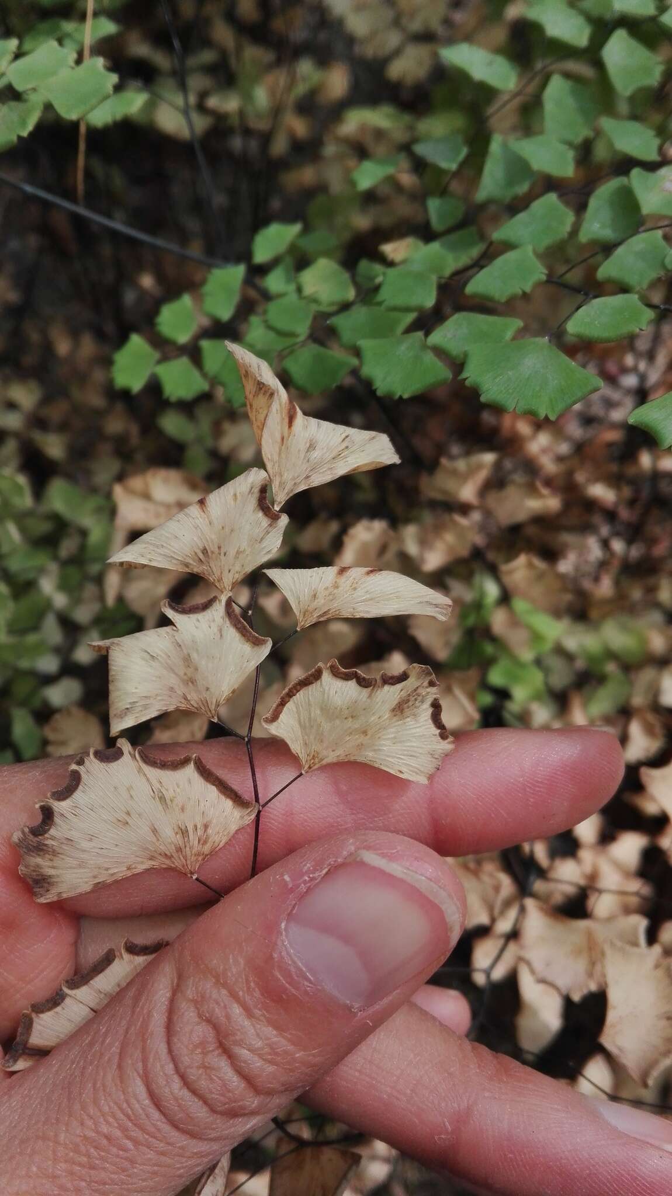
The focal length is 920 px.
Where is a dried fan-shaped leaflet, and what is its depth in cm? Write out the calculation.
Position in the image: (128, 820)
Edges: (20, 852), (236, 792)
Size in pixels = sqrt((236 - 20)**2 + (852 - 792)**2) = 224 px
Actual size ~ 2.2 cm
Distance from the camera = focal length * actual size / size in pixels = 920 * 2.2 / 224 = 9.0 cm
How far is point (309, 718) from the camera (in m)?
0.09
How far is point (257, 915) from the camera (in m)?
0.09
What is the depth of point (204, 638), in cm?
9.0
